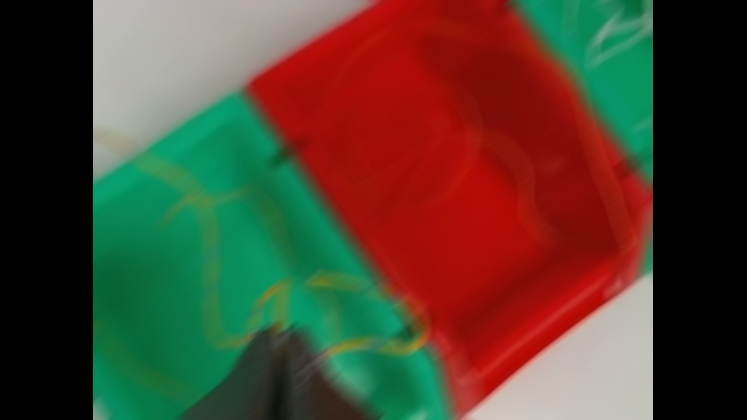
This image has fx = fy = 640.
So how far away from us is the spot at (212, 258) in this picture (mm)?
Roughly 324mm from the viewpoint.
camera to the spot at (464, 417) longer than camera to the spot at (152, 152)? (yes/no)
yes
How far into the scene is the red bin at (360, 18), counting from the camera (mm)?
Depth: 295mm.
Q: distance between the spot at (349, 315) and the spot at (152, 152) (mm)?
roughly 118mm
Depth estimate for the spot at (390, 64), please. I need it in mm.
About 358mm from the camera.
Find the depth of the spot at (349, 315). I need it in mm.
About 303mm from the camera.
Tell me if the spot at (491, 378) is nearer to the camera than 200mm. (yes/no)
no
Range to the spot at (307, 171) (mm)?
I'd estimate 272mm.
